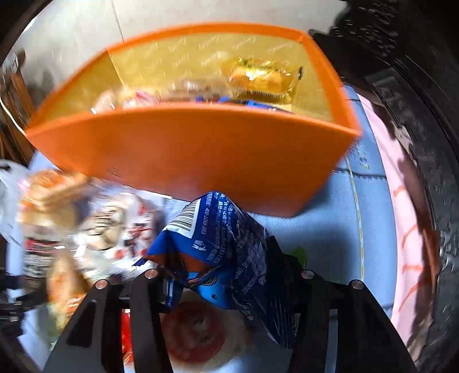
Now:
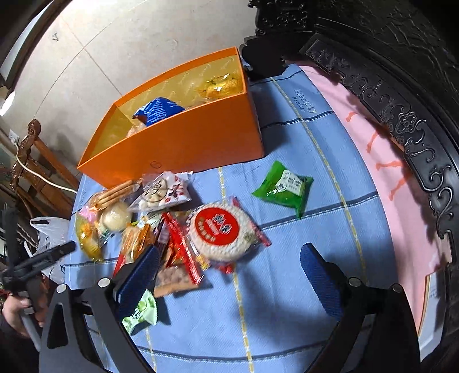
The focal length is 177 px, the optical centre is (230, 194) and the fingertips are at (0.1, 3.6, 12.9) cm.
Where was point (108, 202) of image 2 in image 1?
[47, 206]
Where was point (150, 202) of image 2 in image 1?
[91, 248]
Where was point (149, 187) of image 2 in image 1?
[97, 214]
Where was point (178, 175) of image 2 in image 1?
[147, 200]
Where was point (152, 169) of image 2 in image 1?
[111, 176]
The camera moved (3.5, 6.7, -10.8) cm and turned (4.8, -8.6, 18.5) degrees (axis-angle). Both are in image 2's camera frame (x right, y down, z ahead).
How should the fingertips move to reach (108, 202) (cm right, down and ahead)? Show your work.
In image 1: (47, 206)
Lens distortion: too large to triangulate
Depth: about 23.9 cm
Right of the camera: about -19.9 cm
Down from the camera: about 1.2 cm
From the fingertips = (right, down, depth) - fingertips = (-19.9, 1.2, 23.9) - (0.1, 3.6, 12.9) = (-20.0, -2.4, 11.0) cm
If I closed now, would that point be between the fingertips? no
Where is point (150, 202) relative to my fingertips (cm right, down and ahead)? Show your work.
In image 1: (91, 248)
Lens distortion: too large to triangulate
Depth: about 21.5 cm
Right of the camera: about -10.5 cm
Down from the camera: about 1.0 cm
From the fingertips = (right, down, depth) - fingertips = (-10.5, 1.0, 21.5) - (0.1, 3.6, 12.9) = (-10.6, -2.6, 8.6) cm
If I closed now, would that point be between the fingertips? no
